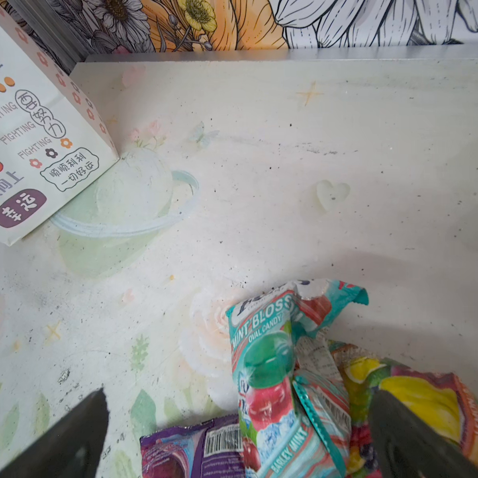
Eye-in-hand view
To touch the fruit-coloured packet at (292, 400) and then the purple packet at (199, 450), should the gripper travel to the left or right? Left.
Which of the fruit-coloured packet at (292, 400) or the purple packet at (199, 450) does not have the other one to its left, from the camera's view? The purple packet.
